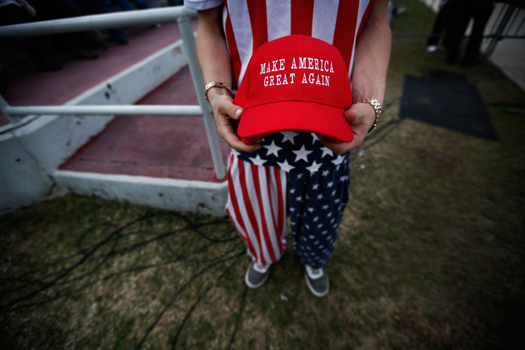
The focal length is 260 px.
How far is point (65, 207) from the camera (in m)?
1.209
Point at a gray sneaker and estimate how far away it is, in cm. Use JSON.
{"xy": [316, 281], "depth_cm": 91.6}
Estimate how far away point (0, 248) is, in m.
1.067
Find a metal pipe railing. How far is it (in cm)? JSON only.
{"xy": [104, 109], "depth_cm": 93.3}
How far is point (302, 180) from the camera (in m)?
0.674
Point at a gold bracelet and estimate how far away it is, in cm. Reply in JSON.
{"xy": [376, 108], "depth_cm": 54.4}
